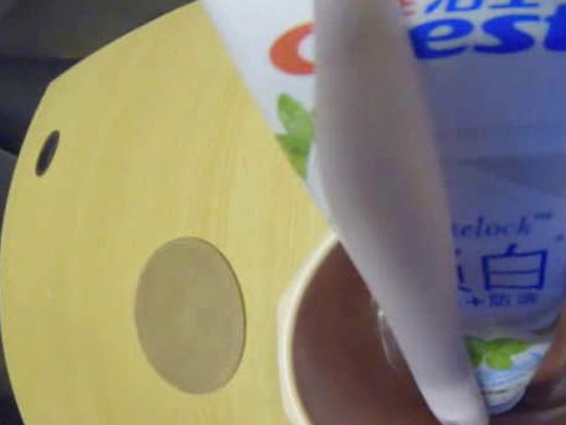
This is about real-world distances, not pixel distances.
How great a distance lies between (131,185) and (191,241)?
0.310 ft

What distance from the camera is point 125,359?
236mm

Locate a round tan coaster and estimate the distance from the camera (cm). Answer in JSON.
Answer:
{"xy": [191, 315], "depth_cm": 20.2}

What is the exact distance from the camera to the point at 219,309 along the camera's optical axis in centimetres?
19.3

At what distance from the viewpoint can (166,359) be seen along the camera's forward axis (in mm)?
206

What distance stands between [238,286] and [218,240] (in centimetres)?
3.0

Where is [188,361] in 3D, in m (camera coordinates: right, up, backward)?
(-0.055, -0.080, -0.196)

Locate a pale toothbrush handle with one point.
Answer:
(364, 114)

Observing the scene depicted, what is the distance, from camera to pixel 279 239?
188 mm

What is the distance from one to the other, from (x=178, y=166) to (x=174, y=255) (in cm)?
6.3

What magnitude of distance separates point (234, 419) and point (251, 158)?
14.5 cm

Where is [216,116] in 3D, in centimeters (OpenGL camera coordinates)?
(-4.5, 6.5, -24.6)

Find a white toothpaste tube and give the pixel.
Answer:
[501,38]

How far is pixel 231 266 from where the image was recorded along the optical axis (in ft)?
0.643

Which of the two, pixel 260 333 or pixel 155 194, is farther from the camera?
pixel 155 194

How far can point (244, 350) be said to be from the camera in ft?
0.595

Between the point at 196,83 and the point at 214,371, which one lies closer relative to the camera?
the point at 214,371

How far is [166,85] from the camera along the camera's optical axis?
0.298 metres

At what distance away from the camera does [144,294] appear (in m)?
0.230
